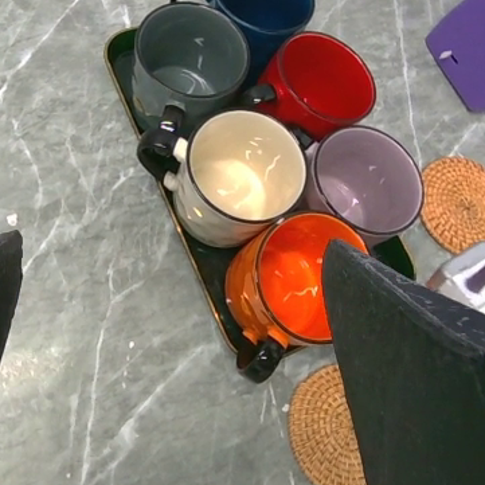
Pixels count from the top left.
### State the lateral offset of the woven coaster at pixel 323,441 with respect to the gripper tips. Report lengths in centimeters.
Estimate: 10.4 centimeters right.

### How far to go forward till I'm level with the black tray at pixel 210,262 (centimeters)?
About 14.2 centimeters.

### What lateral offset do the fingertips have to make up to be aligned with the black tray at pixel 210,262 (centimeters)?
Looks like 1.9 centimeters right.

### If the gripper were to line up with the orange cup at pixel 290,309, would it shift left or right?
Hmm, right.

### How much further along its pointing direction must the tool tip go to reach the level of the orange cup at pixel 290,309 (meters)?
Roughly 0.106 meters.

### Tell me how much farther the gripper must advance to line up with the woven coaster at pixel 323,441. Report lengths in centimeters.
Approximately 2.2 centimeters.

